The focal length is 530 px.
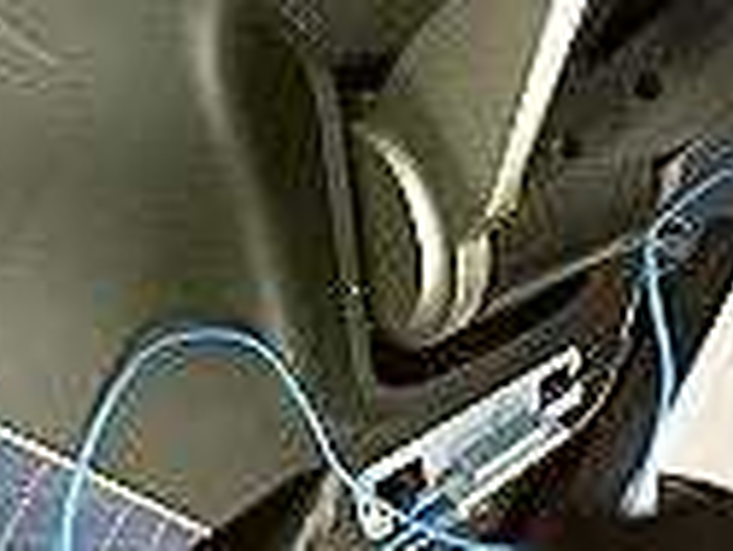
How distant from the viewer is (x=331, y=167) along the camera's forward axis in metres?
0.232

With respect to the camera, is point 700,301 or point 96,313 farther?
point 700,301

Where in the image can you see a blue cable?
[659, 313]

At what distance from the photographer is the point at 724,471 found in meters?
0.767

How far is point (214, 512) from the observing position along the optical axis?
0.891 ft

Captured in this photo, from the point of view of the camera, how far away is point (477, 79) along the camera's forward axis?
180 millimetres

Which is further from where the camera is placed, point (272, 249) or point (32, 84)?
point (272, 249)

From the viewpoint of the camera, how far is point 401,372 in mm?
309

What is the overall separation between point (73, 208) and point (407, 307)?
0.145 metres

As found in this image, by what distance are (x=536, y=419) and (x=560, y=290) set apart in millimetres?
96

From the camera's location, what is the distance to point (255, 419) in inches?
10.90

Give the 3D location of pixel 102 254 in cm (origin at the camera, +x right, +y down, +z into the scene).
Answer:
(-11.1, -0.9, 22.8)

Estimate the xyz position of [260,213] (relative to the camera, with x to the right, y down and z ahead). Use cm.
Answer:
(-5.1, -3.0, 25.8)

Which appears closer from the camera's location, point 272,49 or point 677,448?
point 272,49

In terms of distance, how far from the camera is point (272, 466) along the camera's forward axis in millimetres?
287

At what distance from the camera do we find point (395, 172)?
8.50 inches

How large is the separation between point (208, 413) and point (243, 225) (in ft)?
0.310

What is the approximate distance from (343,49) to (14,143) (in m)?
0.169
